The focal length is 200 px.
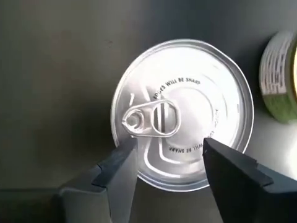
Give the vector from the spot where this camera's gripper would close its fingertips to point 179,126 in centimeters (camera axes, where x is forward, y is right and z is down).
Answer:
(0.2, 0.3, -1.1)

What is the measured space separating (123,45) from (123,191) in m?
0.090

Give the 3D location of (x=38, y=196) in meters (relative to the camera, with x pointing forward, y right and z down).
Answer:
(0.036, -0.019, 0.015)

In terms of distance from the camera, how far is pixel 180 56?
0.111 metres

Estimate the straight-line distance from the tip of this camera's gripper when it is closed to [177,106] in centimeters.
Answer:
2.2

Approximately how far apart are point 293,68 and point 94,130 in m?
0.130

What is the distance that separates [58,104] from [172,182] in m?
0.082

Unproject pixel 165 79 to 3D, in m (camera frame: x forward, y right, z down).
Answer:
(0.111, 0.009, -0.017)

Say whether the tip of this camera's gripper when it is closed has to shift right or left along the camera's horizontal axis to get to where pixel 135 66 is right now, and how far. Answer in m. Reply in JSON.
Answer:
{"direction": "left", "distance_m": 0.021}

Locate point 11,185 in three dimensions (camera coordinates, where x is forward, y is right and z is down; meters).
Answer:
(0.121, -0.081, 0.044)

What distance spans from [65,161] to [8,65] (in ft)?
0.210

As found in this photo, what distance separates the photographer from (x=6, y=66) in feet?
0.382

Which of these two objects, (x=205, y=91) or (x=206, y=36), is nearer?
(x=205, y=91)

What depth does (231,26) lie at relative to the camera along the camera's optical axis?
0.143 m

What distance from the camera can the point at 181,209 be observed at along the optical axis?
144 millimetres

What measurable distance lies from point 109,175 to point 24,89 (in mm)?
86

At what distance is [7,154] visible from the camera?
0.392ft

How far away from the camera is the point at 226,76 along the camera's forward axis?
11.5cm

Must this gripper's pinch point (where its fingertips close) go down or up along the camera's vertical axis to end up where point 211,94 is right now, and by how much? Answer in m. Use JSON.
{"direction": "up", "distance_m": 0.029}

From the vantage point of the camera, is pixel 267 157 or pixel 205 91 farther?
pixel 267 157

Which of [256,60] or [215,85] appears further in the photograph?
[256,60]

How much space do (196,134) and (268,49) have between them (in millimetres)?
92

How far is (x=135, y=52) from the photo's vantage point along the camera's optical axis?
0.130m

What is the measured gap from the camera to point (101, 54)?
12.6cm

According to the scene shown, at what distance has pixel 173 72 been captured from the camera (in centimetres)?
11.1
